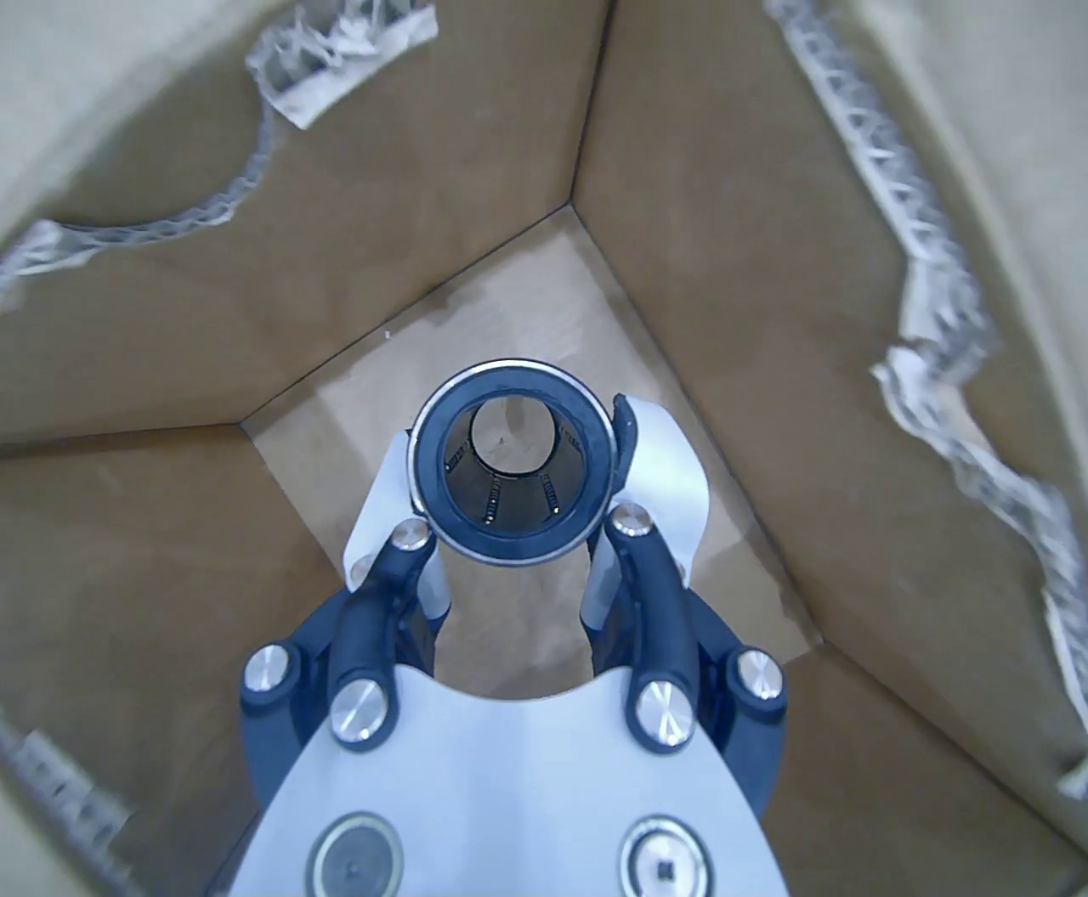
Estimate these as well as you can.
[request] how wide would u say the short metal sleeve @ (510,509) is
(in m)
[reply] roughly 0.049 meters
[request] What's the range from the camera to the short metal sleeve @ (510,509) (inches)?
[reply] roughly 4.3 inches
